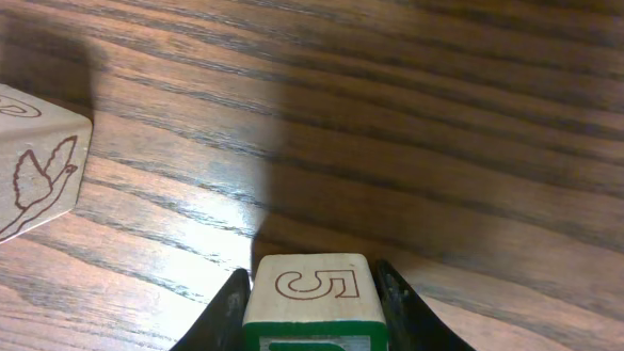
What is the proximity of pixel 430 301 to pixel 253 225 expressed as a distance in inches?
2.20

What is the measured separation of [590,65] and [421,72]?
4.0cm

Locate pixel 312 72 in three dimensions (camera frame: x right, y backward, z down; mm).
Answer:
(0, -88, -27)

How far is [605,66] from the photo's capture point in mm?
83

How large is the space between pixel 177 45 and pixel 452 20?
0.228ft

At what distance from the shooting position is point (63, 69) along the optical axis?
9.2 cm

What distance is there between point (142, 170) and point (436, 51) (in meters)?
0.085

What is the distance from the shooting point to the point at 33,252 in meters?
0.107

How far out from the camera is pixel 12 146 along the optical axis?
2.81 inches

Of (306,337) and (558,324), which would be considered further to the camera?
(558,324)

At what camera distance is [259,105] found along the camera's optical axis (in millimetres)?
91

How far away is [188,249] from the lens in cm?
10.3

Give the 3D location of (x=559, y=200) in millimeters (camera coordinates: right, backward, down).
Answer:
(65, -92, 6)

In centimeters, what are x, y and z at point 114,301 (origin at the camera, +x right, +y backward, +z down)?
(-6.3, -10.9, 4.0)

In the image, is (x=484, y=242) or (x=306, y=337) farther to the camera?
(x=484, y=242)

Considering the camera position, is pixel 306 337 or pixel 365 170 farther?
pixel 365 170

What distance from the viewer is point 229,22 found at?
87 millimetres

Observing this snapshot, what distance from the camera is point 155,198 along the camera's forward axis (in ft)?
0.327

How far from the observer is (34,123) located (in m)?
0.079

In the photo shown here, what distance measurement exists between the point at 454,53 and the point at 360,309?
6.5cm
